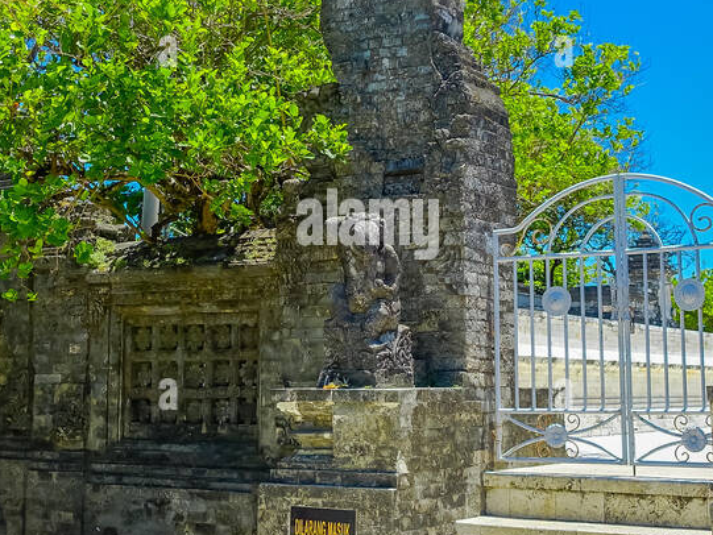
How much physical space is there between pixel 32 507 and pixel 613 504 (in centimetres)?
664

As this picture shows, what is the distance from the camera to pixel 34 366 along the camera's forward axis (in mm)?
11545

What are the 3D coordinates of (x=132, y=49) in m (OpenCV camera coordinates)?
(-2.18, -2.12, 9.97)

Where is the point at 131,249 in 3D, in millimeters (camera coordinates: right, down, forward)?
(-2480, -193, 11237)

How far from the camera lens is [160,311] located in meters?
10.8

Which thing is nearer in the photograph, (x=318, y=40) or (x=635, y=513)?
(x=635, y=513)

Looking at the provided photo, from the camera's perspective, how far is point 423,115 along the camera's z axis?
9.04 metres

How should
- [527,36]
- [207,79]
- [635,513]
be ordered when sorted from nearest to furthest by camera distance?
1. [635,513]
2. [207,79]
3. [527,36]

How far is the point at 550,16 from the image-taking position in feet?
74.4

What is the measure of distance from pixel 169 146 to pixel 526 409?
386cm

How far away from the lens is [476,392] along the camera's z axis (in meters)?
8.74

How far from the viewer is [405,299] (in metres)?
8.93

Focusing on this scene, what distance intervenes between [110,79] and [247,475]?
13.1ft

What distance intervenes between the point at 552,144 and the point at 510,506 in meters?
15.1

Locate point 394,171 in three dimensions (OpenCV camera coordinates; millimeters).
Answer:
(345, -859, 9186)

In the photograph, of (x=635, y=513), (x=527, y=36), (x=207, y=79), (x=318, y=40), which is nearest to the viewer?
(x=635, y=513)

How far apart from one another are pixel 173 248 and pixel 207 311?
0.87 m

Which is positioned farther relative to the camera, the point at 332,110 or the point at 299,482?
the point at 332,110

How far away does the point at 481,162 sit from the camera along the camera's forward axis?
9.12 meters

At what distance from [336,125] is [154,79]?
1904 millimetres

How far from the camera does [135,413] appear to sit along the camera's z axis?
10984 mm

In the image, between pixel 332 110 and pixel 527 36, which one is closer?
pixel 332 110

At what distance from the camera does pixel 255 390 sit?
10.2m
